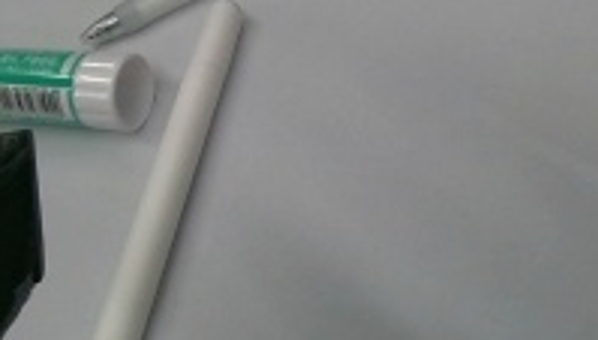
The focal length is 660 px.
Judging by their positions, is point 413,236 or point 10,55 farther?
point 10,55

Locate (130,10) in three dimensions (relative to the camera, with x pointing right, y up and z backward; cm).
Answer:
(-6.2, 5.9, -23.4)

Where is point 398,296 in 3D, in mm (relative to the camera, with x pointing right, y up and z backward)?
(24, -31, -167)

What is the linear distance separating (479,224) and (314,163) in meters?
0.049

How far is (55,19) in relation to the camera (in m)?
0.253

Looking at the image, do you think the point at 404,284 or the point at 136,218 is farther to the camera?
the point at 136,218

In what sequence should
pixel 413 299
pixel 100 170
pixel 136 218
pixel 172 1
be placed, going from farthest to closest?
pixel 172 1 → pixel 100 170 → pixel 136 218 → pixel 413 299

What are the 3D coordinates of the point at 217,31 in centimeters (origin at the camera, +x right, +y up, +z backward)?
(-2.7, 4.7, -21.6)

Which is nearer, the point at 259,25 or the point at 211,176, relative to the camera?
the point at 211,176

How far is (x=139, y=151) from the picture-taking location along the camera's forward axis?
0.210 meters

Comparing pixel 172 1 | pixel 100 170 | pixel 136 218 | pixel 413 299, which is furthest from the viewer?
pixel 172 1

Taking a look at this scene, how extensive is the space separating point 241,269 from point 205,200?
0.026 meters

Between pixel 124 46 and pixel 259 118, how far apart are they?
0.222 ft

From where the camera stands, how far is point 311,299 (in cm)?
17.2

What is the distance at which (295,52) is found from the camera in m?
0.215

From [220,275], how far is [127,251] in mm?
27

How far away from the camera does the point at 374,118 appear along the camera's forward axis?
7.65 inches

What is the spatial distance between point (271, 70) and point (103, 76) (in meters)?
0.054

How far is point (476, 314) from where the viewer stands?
160mm

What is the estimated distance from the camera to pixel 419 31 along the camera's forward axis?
20.7 centimetres

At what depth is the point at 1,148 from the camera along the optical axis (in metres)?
0.078

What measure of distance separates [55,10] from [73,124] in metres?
0.072

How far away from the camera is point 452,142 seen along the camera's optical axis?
18.5 centimetres
